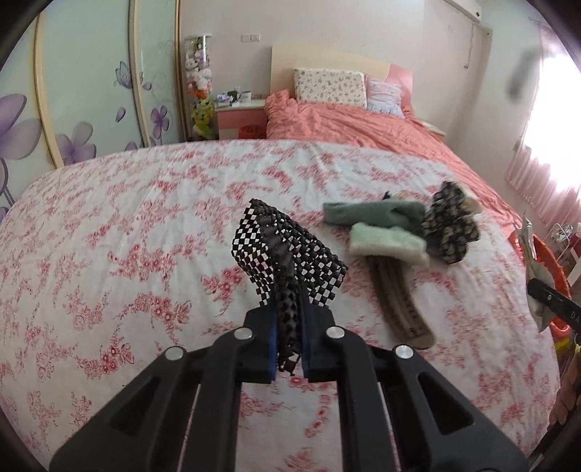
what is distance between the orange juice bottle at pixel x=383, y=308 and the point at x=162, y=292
not in view

Would you say the floral tablecloth at pixel x=145, y=225 lies more than 3.4 in from where the camera is?
yes

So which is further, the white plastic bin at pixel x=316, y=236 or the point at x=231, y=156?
white plastic bin not visible

